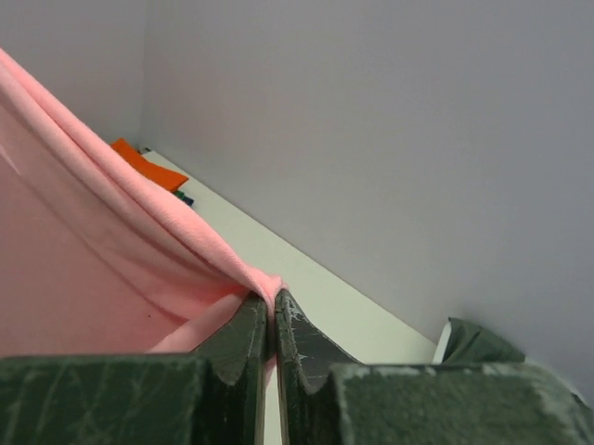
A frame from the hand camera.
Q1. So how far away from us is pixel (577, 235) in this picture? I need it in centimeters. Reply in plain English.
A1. Looking through the camera, pixel (577, 235) is about 63.4 cm away.

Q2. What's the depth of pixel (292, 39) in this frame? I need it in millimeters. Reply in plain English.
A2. In this image, the depth of pixel (292, 39) is roughly 753 mm.

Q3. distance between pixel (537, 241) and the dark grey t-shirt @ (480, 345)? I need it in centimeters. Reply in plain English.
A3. The dark grey t-shirt @ (480, 345) lies at a distance from pixel (537, 241) of about 21.6 cm.

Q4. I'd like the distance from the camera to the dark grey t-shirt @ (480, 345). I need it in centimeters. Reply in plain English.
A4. The depth of the dark grey t-shirt @ (480, 345) is 74.5 cm.

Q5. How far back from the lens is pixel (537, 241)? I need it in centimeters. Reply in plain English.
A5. Pixel (537, 241) has a depth from the camera of 66.9 cm.

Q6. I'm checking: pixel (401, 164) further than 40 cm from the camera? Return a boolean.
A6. True

